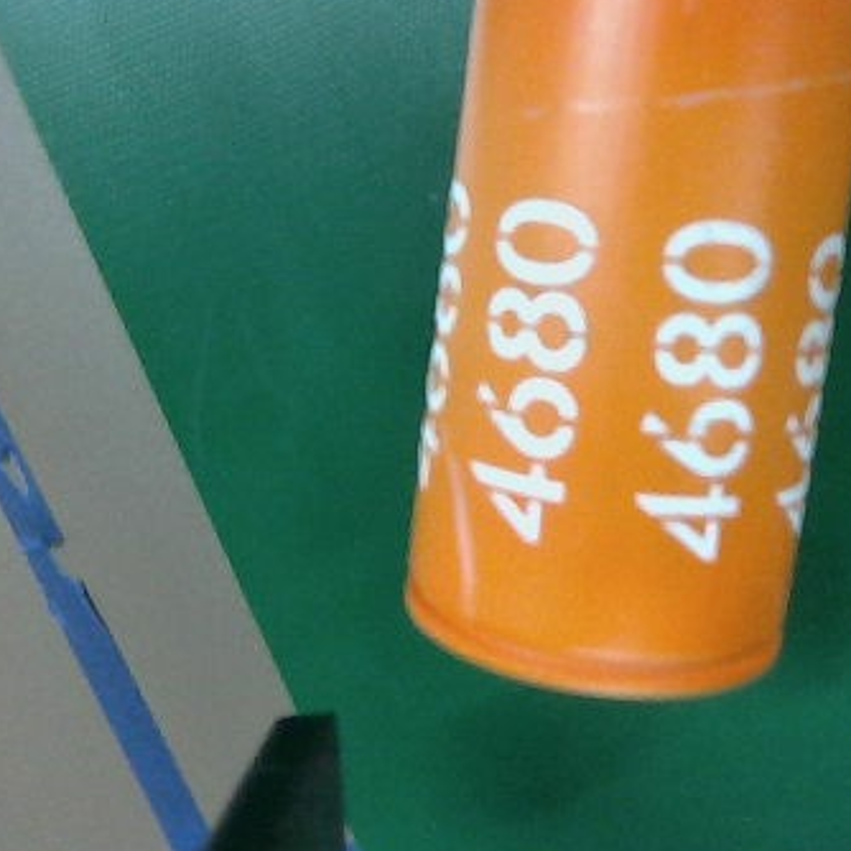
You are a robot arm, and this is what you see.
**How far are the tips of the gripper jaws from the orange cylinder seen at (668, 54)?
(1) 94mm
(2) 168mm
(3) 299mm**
(1) 94mm

